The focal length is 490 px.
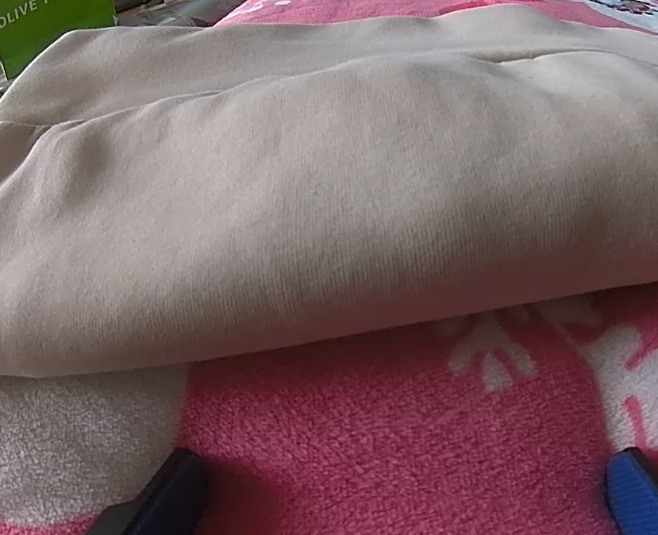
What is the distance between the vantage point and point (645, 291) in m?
0.123

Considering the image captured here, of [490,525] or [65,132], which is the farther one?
[65,132]

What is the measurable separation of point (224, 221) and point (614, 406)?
0.338 feet

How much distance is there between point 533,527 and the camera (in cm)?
8.7

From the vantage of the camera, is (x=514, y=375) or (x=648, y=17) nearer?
(x=514, y=375)

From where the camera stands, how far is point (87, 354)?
0.104m

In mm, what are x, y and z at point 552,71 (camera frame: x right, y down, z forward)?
(65, -62, 132)

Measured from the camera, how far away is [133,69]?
0.591 feet

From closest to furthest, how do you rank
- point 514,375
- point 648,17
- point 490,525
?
point 490,525
point 514,375
point 648,17

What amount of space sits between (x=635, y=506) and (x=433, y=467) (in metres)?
0.045

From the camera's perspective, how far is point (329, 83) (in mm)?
128

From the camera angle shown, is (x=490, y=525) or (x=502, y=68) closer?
(x=490, y=525)

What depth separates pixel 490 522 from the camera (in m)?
0.089

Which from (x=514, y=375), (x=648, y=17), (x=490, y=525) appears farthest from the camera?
(x=648, y=17)

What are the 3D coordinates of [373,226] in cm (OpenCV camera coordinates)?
(0.9, -0.8, 10.1)

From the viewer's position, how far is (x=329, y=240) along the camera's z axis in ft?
0.332

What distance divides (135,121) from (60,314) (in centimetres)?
6.4

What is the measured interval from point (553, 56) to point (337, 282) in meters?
0.113

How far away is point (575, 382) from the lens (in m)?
0.109

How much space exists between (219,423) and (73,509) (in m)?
0.043

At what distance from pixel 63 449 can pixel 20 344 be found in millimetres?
28

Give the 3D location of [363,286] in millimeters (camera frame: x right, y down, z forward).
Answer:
(7, 4, 101)

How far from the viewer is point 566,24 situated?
203 mm
